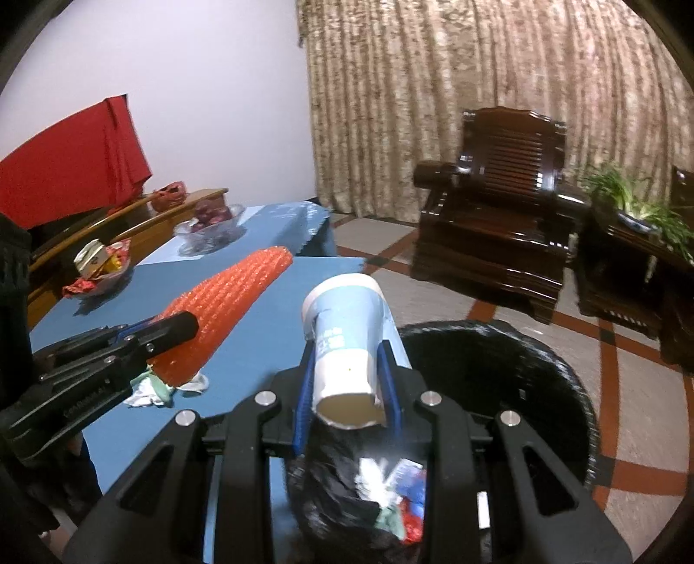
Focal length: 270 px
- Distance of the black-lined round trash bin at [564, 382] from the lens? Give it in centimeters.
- Approximately 22.4 centimeters.
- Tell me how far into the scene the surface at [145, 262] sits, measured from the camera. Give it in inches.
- Depth: 30.9 inches.
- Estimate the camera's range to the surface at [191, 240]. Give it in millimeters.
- 735 millimeters or so.
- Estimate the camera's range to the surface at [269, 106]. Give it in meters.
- The surface at [269, 106] sits about 1.899 meters away.
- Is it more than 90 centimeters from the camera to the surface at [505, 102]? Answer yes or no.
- Yes
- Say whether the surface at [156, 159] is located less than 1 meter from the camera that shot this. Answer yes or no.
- No
